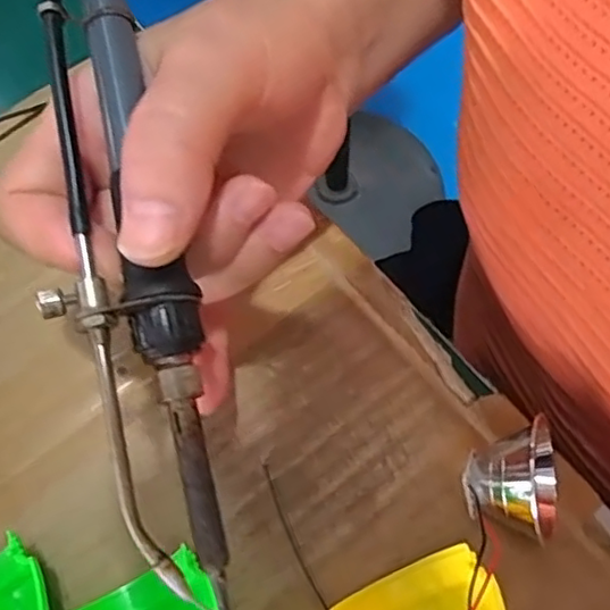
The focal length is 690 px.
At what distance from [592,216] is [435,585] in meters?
0.130

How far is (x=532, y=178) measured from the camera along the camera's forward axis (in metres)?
0.228

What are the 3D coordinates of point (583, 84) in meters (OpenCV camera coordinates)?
(0.083, -0.065, 0.207)

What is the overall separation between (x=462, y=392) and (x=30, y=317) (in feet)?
0.586

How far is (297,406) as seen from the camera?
26.2 cm

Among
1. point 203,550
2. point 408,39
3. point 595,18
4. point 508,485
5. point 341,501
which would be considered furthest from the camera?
point 408,39

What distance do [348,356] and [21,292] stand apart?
0.141m

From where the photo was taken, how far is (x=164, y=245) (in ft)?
0.566

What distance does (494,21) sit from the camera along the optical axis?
0.227 metres

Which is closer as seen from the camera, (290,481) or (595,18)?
(595,18)

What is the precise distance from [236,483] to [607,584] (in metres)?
0.133

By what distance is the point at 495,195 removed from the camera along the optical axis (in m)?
0.247

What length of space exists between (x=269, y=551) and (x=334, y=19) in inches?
7.34

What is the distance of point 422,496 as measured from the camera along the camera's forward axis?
24.7 cm

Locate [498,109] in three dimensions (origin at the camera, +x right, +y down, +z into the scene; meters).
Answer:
(0.066, -0.066, 0.237)

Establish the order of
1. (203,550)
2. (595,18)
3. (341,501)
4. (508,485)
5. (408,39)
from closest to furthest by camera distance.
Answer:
(203,550) < (595,18) < (508,485) < (341,501) < (408,39)

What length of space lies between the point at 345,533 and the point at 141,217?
137 millimetres

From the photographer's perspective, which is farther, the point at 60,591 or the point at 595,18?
the point at 60,591

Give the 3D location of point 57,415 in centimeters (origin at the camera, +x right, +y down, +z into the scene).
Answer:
(-9.7, 4.3, 26.5)

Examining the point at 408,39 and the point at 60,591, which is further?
the point at 408,39

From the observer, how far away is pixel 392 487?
0.815 ft

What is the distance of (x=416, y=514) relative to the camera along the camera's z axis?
244mm

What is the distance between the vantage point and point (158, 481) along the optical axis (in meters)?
0.251
